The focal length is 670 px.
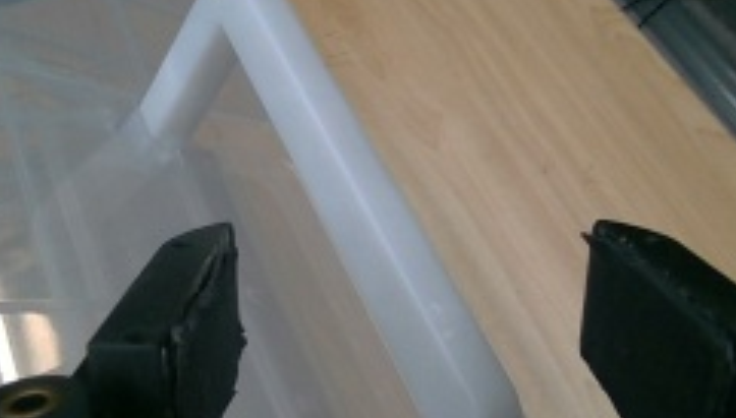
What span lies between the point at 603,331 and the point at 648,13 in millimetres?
1448

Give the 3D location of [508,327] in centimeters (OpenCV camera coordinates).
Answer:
(8.1, 6.9, 38.4)

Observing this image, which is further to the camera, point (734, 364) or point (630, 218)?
point (630, 218)

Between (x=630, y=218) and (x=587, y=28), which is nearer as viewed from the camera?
(x=630, y=218)

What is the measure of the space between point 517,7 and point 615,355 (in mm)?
448

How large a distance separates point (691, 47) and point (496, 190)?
1.110m

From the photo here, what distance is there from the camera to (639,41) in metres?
0.486

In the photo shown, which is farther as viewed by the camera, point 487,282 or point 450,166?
point 450,166

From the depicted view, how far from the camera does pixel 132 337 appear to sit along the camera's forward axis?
2.70 inches

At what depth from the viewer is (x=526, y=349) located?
37.9cm

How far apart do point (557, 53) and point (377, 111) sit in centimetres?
13.9

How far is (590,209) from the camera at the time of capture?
16.60 inches

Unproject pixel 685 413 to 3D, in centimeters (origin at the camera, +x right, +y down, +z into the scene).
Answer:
(3.6, 2.3, 7.5)

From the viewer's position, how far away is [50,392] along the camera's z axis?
66 mm

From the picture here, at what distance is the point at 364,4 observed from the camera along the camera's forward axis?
1.635ft

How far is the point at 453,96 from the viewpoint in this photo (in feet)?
1.511

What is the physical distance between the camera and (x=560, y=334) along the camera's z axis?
38.3 centimetres

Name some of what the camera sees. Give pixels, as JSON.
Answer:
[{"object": "white handle", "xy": [352, 224]}]
